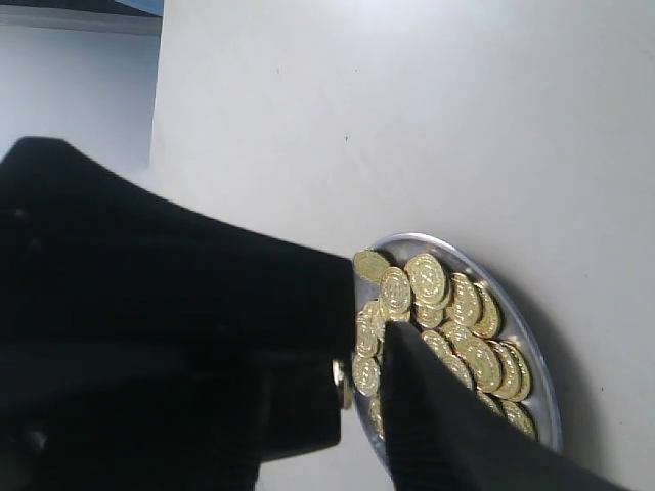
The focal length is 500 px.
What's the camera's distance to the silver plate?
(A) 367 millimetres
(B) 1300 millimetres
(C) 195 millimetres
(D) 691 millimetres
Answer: A
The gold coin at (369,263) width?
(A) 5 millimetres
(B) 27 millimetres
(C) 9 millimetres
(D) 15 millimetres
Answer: B
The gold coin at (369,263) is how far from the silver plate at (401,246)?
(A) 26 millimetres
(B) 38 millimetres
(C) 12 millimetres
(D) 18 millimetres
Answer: B
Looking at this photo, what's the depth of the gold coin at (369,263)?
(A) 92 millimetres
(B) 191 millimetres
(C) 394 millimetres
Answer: C
